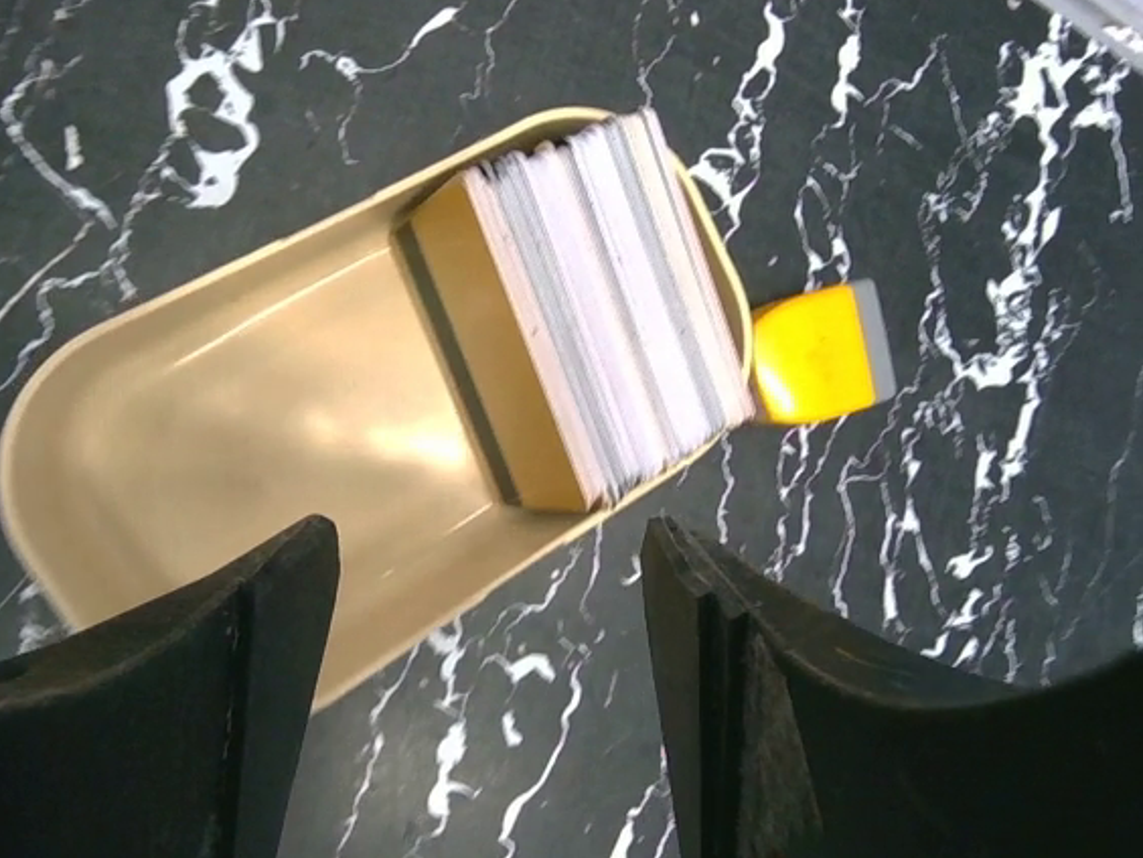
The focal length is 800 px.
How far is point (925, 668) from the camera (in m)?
0.076
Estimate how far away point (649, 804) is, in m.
0.272
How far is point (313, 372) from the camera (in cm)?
22.4
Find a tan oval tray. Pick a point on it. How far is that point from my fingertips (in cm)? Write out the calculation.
Where the fingertips would meet: pixel (488, 529), depth ≈ 14.9 cm
Tan oval tray: pixel (268, 396), depth ≈ 22.1 cm
Ahead = object depth - fingertip depth = 22.1 - 14.9 = 7.2 cm
Right of the fingertips ≈ -6.5 cm
Down from the fingertips ≈ -2.9 cm
Distance = √(ahead² + right² + down²) = √(7.2² + (-6.5)² + (-2.9)²) = 10.1 cm
